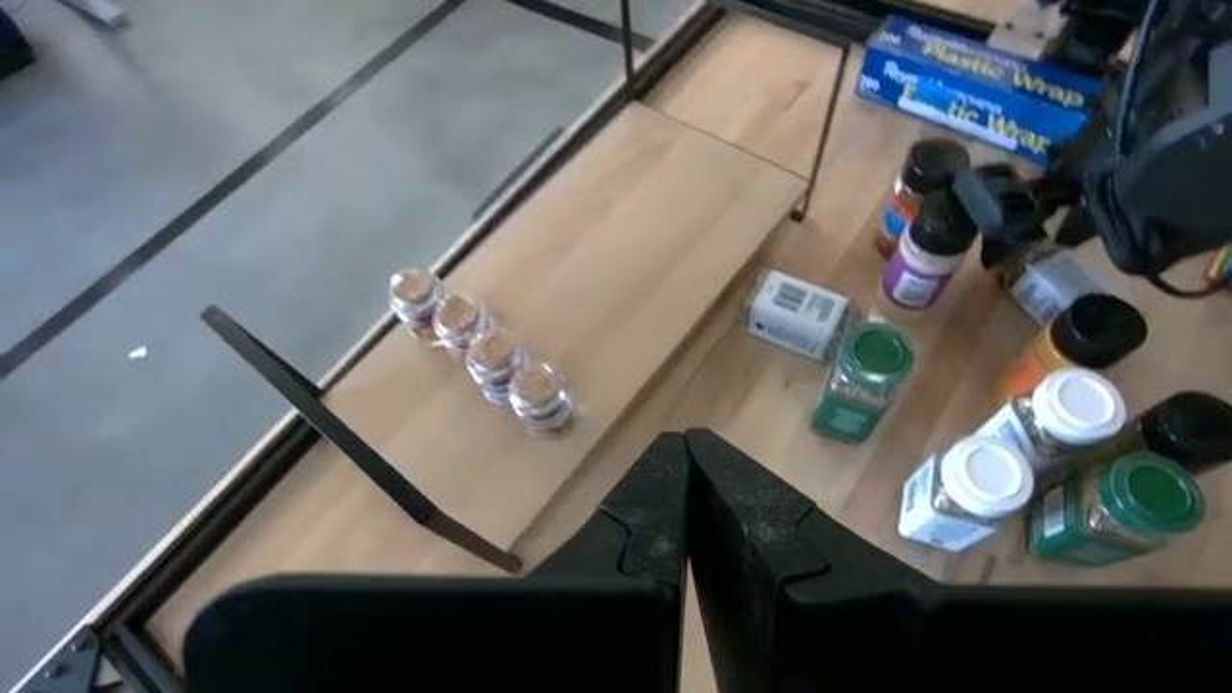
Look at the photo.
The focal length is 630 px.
**Question:** will need to grip the green-lidded jar at pixel column 1109, row 516, how wide is it
Tell me briefly.
**Answer:** 5.3 centimeters or so.

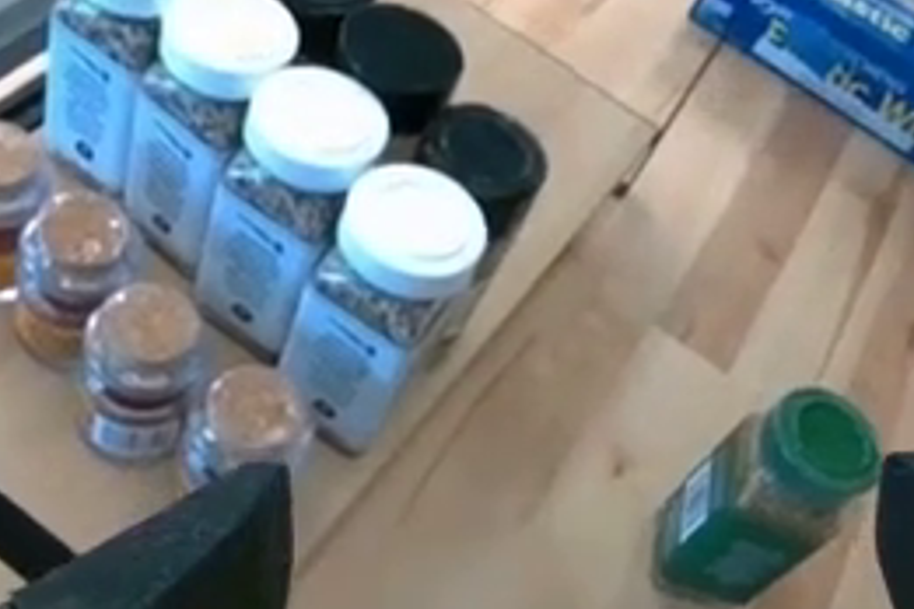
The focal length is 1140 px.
**Question:** will need to grip the green jar at pixel column 754, row 509, how wide is it
Tell me briefly.
**Answer:** 5.2 centimeters or so.

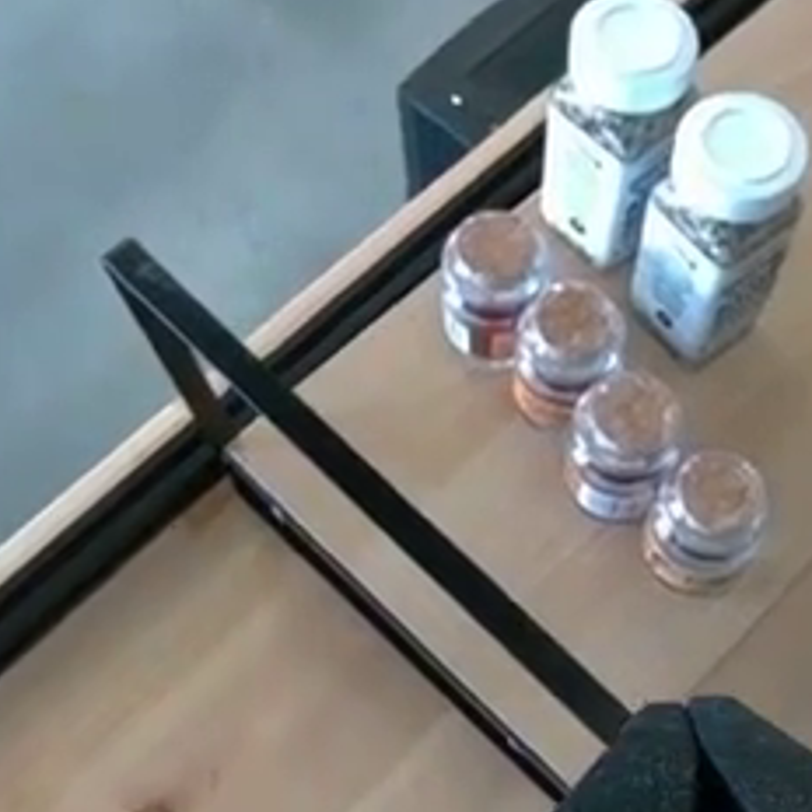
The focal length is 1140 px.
**Question:** will need to grip the white-capped spice jar at pixel column 722, row 208, how wide is it
Tell me briefly.
**Answer:** 5.0 centimeters or so.

